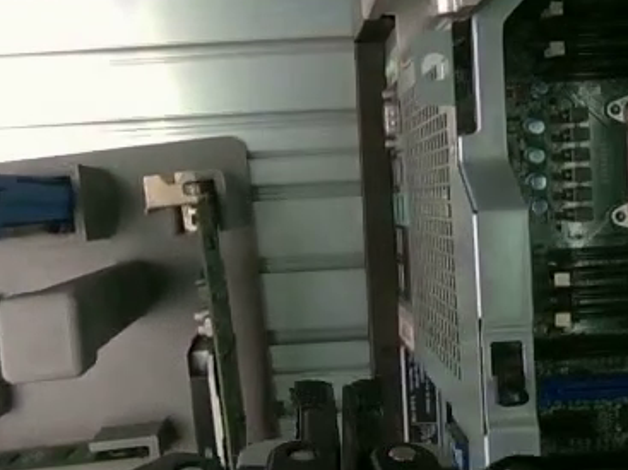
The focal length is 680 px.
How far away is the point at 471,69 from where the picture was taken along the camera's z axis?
21.7 cm

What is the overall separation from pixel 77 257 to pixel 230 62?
133 mm

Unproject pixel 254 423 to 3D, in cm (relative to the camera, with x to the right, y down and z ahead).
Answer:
(-3.3, 10.2, 37.1)

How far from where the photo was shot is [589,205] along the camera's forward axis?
13.98 inches

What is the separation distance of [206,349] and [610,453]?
0.23 meters

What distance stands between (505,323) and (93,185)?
220mm

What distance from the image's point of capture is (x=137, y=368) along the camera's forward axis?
0.36 meters

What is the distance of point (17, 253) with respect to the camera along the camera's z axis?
1.167ft

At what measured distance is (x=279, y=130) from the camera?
36.6 centimetres

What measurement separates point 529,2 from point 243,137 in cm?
16.5

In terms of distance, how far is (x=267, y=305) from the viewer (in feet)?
1.22

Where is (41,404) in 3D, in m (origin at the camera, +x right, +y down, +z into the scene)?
(-0.146, 0.091, 0.361)

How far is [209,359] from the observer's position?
0.961 feet

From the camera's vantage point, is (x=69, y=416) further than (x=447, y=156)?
Yes

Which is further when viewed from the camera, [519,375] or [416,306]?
[416,306]

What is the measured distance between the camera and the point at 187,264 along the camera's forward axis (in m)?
0.36

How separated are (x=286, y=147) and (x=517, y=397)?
0.20 m

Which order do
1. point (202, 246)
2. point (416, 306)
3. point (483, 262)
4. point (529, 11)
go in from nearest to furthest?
point (483, 262) < point (202, 246) < point (416, 306) < point (529, 11)

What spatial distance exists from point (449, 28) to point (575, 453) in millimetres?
254

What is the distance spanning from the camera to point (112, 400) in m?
0.36

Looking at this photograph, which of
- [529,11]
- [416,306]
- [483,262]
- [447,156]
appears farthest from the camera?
[529,11]

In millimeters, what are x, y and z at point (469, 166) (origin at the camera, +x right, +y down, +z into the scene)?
(50, -22, 216)

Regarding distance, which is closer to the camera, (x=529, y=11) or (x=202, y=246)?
(x=202, y=246)
